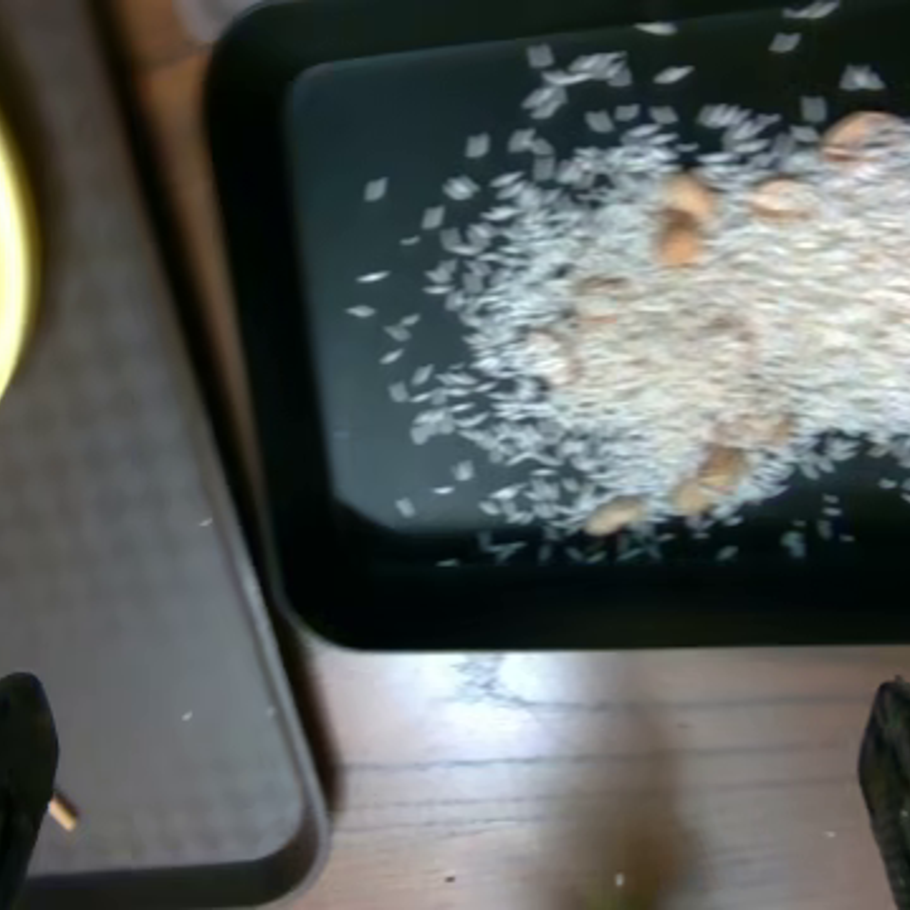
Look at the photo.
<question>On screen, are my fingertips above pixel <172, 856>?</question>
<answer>Yes.</answer>
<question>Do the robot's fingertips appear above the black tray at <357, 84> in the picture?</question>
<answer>No.</answer>
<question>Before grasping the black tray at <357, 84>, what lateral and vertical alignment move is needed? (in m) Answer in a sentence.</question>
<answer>The lateral and vertical move bringing the gripper in line with the black tray at <357, 84> is 0.028 m to the left and 0.069 m up.</answer>
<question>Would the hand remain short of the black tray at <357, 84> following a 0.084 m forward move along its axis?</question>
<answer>yes</answer>
